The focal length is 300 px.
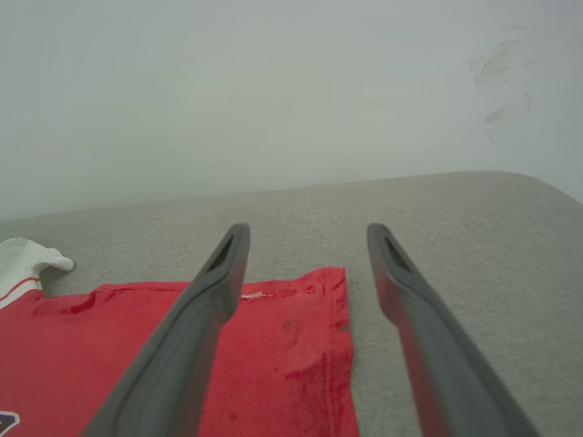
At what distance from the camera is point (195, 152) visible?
57.7 centimetres

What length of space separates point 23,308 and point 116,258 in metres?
0.087

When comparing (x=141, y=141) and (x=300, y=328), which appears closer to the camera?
(x=300, y=328)

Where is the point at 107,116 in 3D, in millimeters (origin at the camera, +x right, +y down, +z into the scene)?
(-337, -187, 549)

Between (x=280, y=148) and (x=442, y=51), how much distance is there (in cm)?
31.5

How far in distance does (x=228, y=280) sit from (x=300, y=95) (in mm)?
488

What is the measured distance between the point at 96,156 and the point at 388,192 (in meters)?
0.560

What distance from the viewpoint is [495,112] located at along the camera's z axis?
20.03 inches

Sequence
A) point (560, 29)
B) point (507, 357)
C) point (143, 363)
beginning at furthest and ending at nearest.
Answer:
point (560, 29) > point (507, 357) > point (143, 363)

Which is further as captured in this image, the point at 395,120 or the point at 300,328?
the point at 395,120

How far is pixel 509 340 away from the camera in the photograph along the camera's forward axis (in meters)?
0.188

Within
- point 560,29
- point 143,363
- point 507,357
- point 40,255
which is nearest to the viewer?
point 143,363

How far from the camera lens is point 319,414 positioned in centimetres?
16.4

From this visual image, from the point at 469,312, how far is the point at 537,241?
0.122 m

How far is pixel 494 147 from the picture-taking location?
1.779ft

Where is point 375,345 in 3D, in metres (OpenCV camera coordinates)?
(0.056, 0.086, 0.198)

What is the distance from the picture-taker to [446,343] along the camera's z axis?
0.213ft

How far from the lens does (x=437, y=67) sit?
0.476 metres

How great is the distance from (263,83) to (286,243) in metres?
0.328

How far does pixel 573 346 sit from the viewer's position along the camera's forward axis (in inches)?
7.04

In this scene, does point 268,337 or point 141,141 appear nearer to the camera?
point 268,337

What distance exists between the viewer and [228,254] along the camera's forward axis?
0.092 m

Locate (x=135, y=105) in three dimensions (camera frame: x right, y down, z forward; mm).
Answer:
(-279, -202, 537)
